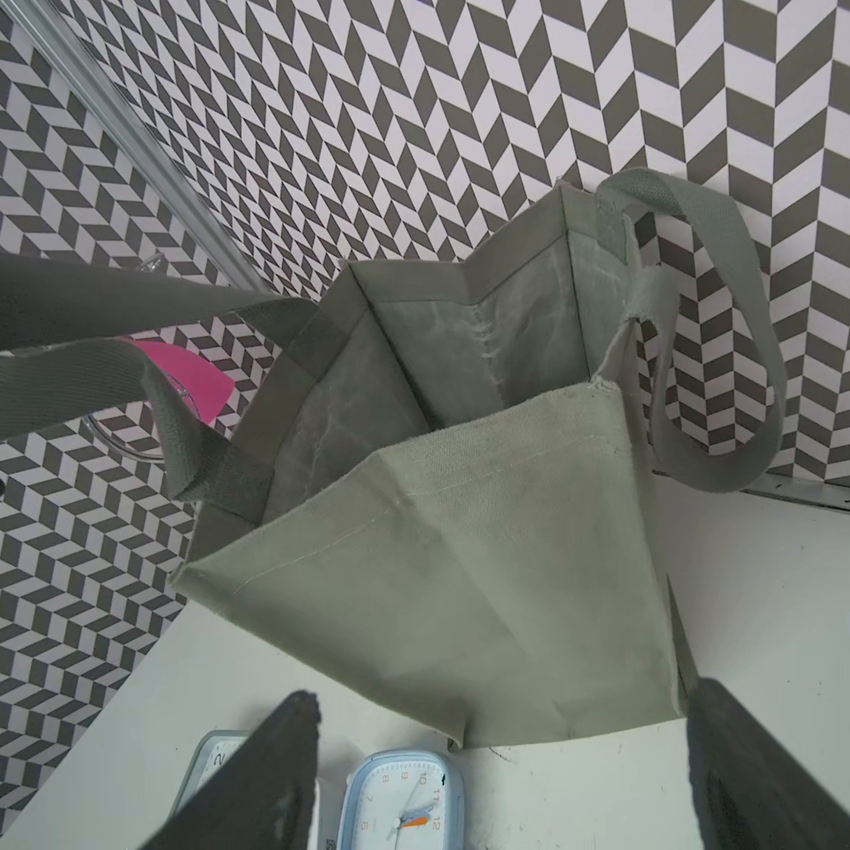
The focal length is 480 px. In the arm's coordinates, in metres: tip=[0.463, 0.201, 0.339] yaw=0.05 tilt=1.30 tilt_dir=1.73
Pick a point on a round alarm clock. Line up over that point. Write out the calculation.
Round alarm clock: pixel (403, 798)
Spot straight below the gripper: below the picture
Gap right in the picture ≈ -0.166 m
Gap up in the picture ≈ 0.055 m
Picture right, in the arm's axes = (cos(yaw), sin(yaw)) = (cos(0.05), sin(0.05)) = (0.999, 0.050)
Picture up, in the arm's axes = (-sin(yaw), cos(yaw)) = (-0.050, 0.999)
Move = gap right * picture right + gap up * picture up = -0.166 * (0.999, 0.050) + 0.055 * (-0.050, 0.999) = (-0.169, 0.047) m
Target = tip + move = (0.463, 0.201) + (-0.169, 0.047) = (0.294, 0.248) m
Length of the move = sqrt((-0.169)^2 + 0.047^2) = 0.175 m
Lined up already (within 0.02 m)? 0.175 >= 0.02, so no
